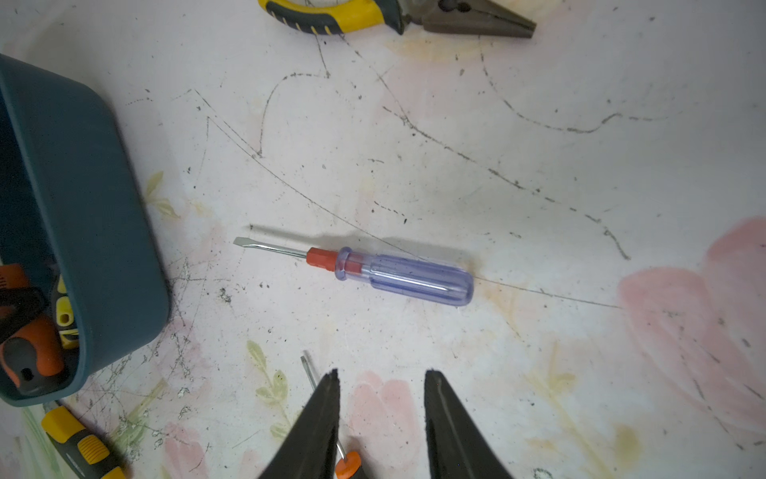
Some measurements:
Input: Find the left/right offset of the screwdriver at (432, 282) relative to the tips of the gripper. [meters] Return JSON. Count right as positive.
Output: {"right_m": 0.028}
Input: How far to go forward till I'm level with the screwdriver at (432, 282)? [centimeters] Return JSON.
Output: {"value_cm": 6.1}
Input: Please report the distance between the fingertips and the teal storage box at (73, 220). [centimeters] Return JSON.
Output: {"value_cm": 23.5}
